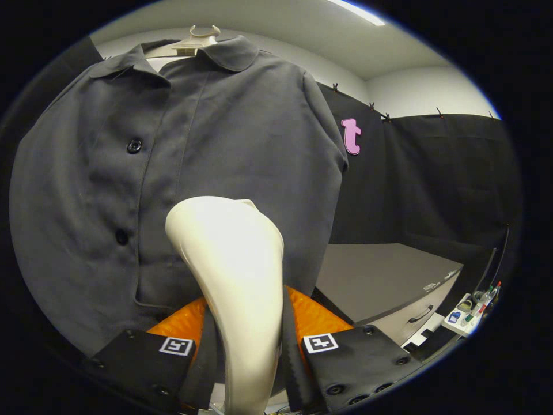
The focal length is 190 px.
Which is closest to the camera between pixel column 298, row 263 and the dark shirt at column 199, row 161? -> The dark shirt at column 199, row 161.
